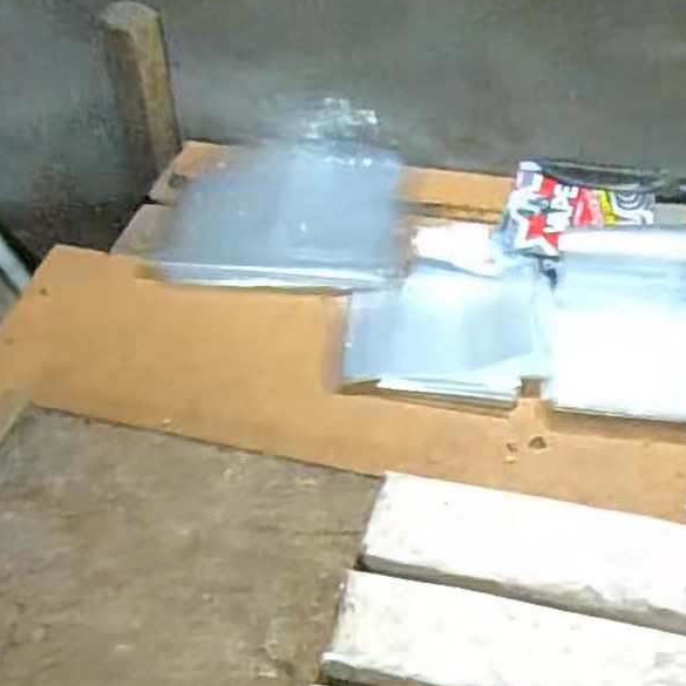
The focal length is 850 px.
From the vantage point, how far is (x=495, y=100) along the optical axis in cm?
84.6

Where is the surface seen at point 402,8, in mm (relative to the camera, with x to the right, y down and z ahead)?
(56, -314, 806)

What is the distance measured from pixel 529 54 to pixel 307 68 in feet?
0.77

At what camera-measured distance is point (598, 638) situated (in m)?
0.52

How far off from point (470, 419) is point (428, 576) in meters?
0.17

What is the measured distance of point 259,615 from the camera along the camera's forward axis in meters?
0.60

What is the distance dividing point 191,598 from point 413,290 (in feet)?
1.12

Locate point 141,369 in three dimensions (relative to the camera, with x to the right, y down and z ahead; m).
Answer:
(-0.185, 0.025, 0.780)

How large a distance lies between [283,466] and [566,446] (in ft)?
0.75

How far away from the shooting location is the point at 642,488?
0.66 metres

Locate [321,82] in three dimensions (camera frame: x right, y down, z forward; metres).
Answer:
(-0.022, -0.274, 0.901)

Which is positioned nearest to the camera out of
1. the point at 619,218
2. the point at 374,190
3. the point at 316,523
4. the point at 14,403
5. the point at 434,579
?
the point at 434,579

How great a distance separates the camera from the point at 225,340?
0.80 meters

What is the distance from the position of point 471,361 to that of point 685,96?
304mm

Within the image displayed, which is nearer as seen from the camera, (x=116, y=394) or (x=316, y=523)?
(x=316, y=523)

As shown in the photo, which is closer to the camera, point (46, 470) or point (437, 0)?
point (46, 470)

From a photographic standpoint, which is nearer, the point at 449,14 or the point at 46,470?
the point at 46,470

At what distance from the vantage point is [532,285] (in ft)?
2.51

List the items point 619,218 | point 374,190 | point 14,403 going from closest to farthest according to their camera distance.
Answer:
1. point 14,403
2. point 619,218
3. point 374,190

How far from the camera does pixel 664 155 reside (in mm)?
810

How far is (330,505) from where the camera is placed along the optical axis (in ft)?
2.12

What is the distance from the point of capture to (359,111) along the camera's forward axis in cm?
90.8

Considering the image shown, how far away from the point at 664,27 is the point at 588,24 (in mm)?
65
